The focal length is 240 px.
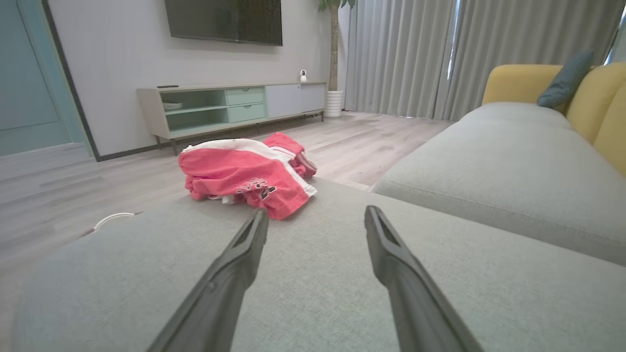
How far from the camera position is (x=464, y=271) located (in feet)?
0.806

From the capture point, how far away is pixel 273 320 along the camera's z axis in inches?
8.10

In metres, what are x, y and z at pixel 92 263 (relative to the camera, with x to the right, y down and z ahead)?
(-0.279, 0.086, 0.295)

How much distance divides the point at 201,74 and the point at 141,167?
1.088 metres

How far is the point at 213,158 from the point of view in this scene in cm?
42.1

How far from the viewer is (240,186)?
35.5cm

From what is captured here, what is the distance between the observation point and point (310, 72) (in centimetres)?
333.0

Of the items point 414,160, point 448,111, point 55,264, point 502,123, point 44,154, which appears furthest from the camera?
point 448,111

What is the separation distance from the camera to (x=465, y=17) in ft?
9.222

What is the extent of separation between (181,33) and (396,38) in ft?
9.227

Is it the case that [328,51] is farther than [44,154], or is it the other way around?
[328,51]

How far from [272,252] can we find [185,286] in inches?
3.76

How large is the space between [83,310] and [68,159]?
2.502 metres

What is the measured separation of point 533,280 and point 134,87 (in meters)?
2.477

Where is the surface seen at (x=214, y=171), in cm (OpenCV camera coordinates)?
(-16.2, -4.0, 39.6)

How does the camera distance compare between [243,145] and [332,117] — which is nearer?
[243,145]

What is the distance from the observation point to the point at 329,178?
4.807 feet

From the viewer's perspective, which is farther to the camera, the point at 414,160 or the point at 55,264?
the point at 414,160

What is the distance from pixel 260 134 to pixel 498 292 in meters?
2.561

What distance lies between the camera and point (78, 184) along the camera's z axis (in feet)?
4.729

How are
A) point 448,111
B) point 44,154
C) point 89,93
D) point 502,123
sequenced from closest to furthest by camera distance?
point 502,123 → point 89,93 → point 44,154 → point 448,111

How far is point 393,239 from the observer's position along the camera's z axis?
3.46 inches

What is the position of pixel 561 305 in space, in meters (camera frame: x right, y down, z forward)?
(0.221, 0.098, 0.203)
